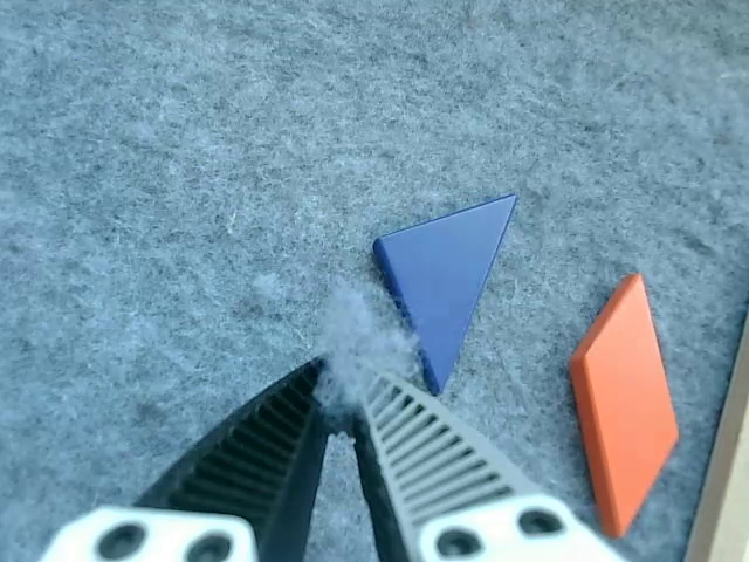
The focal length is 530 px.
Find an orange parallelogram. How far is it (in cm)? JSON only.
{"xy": [623, 399], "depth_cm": 14.4}
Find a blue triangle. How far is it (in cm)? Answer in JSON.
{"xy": [445, 269], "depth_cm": 14.6}
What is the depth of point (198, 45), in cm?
16.1
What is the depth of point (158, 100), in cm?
15.5
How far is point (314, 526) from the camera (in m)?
0.134
